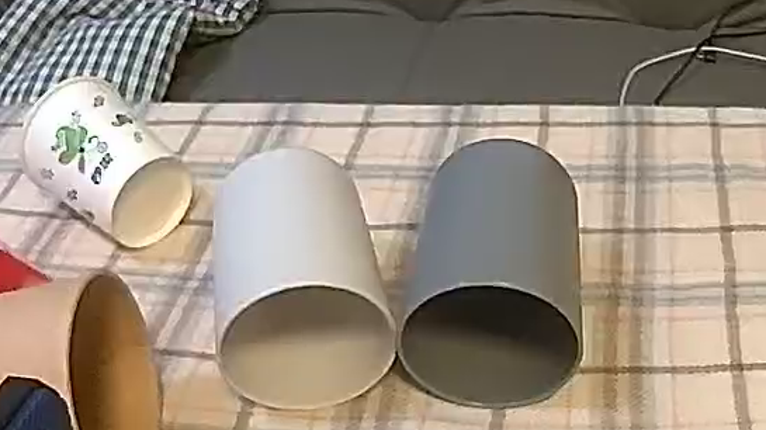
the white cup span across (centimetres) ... 6
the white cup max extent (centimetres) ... 11
